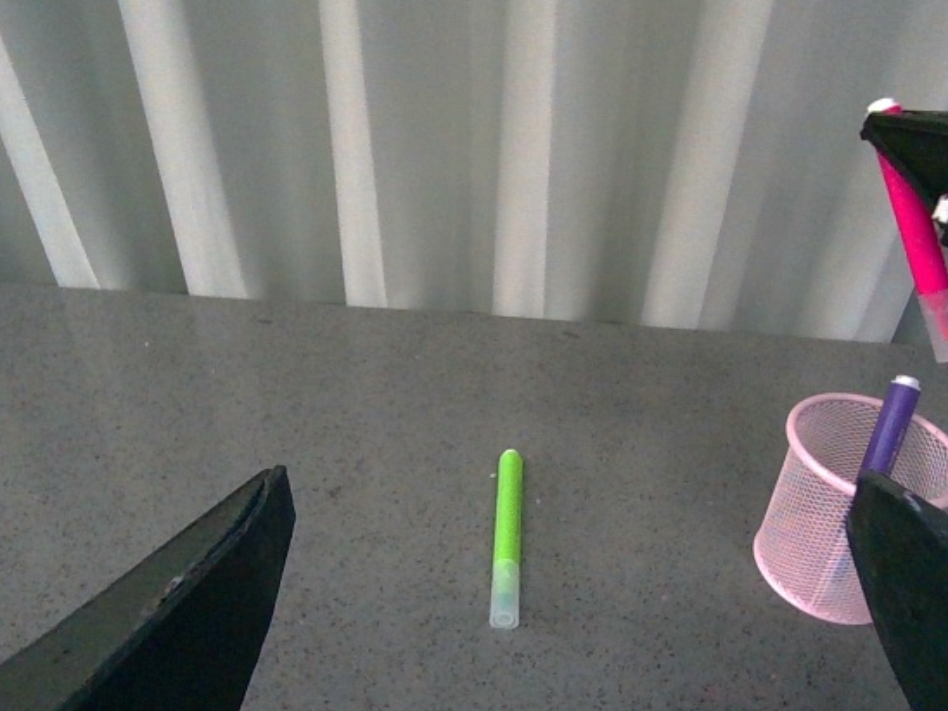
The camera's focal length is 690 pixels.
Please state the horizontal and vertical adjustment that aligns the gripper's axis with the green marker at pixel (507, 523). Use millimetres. left by 4 mm, down by 236 mm
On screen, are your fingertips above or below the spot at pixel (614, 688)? above
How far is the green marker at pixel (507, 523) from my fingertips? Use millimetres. 336 mm
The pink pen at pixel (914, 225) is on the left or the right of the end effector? right
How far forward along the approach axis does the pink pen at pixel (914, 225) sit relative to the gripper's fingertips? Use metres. 0.233 m
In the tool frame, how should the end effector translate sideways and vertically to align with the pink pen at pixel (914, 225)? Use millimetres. right by 187 mm, down by 41 mm
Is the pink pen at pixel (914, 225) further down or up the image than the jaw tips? up
